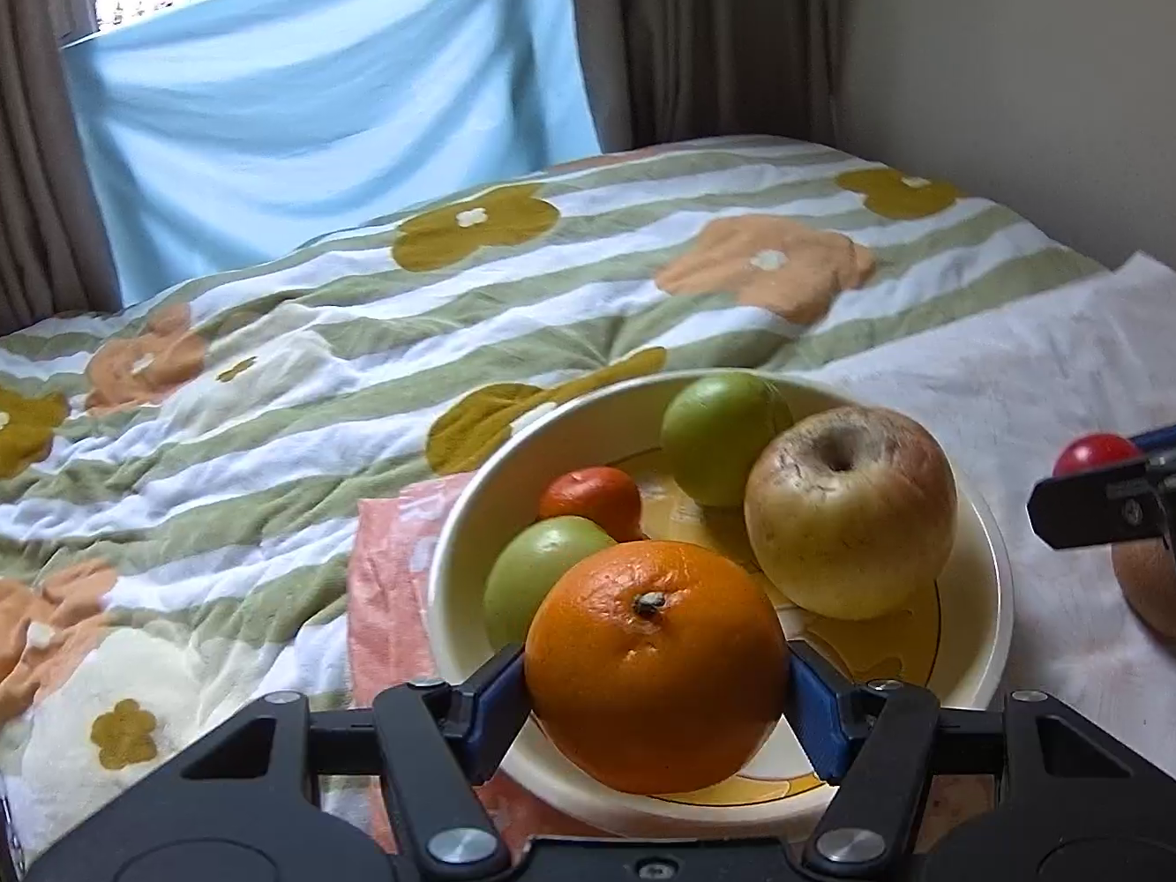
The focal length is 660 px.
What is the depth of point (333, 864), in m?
0.054
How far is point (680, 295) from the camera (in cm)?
77.7
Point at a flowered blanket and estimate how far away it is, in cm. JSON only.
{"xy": [318, 353], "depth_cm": 74.9}
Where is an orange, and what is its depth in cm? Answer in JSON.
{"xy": [656, 663], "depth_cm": 12.2}
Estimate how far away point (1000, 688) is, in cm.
21.0
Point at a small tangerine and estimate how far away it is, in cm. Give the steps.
Location: (593, 498)
Opposite edges: (549, 485), (640, 511)
Apparent span = sqrt((640 - 549)^2 + (511 - 485)^2) = 95 px
Physical span ≈ 3.6 cm
Distance = focal length * physical span / apparent span = 660 * 3.6 / 95 = 25.0 cm
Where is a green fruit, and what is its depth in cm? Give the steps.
Location: (723, 437)
Opposite edges: (682, 489), (754, 374)
Apparent span = sqrt((754 - 682)^2 + (489 - 374)^2) = 136 px
Physical span ≈ 5.4 cm
Distance = focal length * physical span / apparent span = 660 * 5.4 / 136 = 26.2 cm
